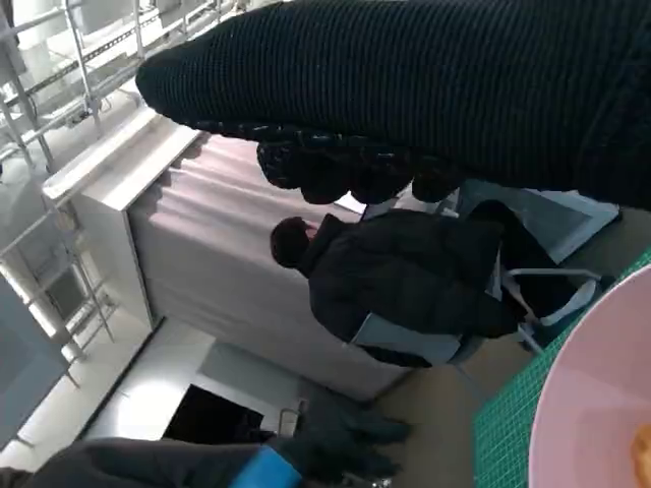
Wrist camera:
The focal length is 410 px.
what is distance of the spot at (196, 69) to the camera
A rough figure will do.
approx. 8 cm
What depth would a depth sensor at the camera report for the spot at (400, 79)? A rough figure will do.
approx. 6 cm
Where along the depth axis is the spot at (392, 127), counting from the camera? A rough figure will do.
approx. 7 cm
